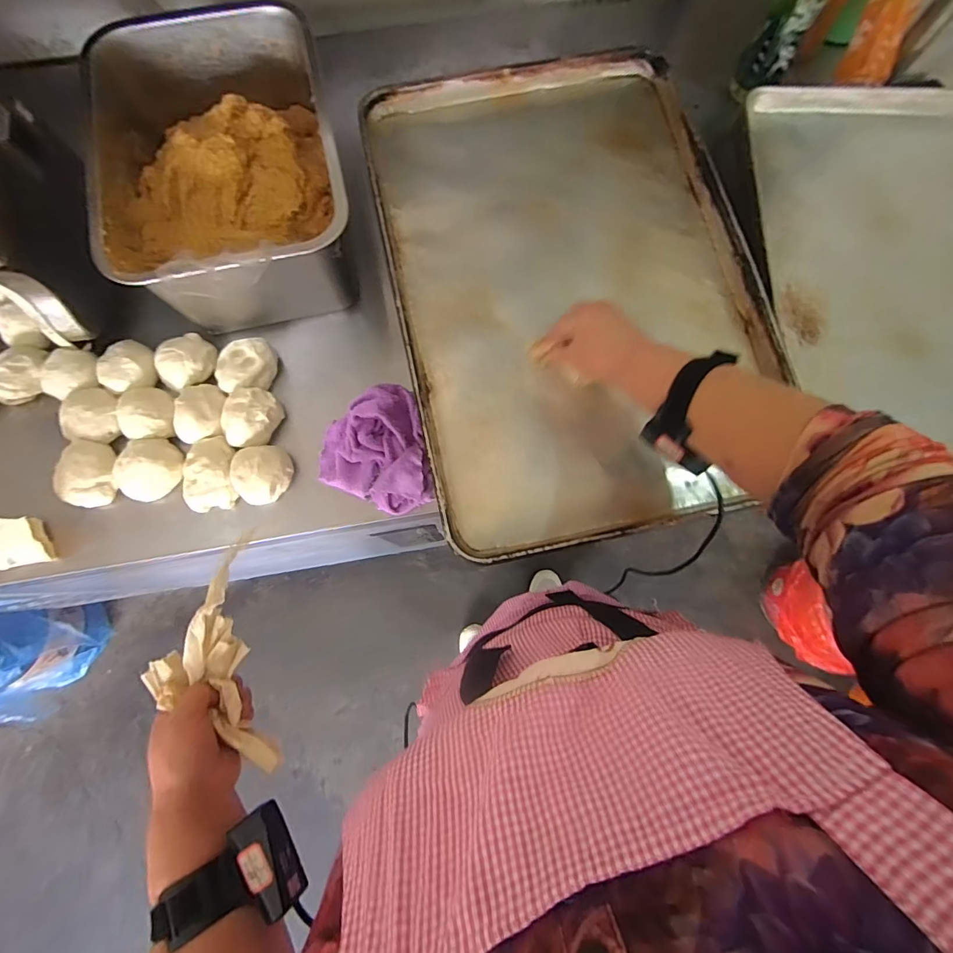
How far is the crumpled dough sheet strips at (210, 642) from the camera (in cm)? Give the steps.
Edges: (232, 545), (271, 772)
Physical size ≈ 20.1 cm
Apparent size = √((271 - 232)² + (772 - 545)²) = 230 px
Focal length ≈ 450 px
Depth = focal length · physical size / apparent size = 450 · 20.1 / 230 = 39.3 cm
